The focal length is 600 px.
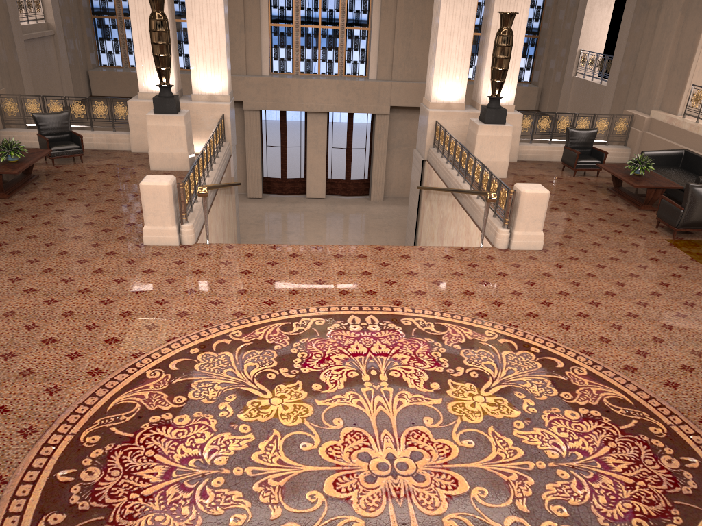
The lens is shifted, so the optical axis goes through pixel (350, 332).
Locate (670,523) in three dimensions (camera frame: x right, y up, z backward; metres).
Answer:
(2.11, -1.26, -3.99)

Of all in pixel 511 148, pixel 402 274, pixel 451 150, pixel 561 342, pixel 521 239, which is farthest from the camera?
pixel 511 148

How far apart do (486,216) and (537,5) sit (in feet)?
45.0

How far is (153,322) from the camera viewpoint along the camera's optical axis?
19.8 feet

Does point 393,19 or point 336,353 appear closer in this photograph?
point 336,353

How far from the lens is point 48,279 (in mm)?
6782

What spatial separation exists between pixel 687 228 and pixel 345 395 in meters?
6.52

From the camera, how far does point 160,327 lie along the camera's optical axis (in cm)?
595

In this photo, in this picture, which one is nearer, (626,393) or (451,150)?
(626,393)

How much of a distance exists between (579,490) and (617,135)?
11.7 metres

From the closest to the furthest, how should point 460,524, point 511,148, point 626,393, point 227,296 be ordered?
point 460,524, point 626,393, point 227,296, point 511,148

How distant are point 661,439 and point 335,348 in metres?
2.87

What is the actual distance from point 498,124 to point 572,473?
8.46 meters

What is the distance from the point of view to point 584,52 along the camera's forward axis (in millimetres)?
16546

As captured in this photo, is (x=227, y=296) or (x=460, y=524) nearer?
(x=460, y=524)

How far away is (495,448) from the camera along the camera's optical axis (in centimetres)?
458

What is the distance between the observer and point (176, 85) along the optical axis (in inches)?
469

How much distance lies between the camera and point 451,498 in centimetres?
411

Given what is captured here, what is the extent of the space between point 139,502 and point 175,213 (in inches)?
184

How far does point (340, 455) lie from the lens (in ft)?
14.5

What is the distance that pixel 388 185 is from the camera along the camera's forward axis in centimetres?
2022

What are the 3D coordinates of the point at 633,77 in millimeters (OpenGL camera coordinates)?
(6391, 5774, -13651)

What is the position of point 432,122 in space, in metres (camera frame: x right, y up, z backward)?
(1.65, 4.26, -12.23)
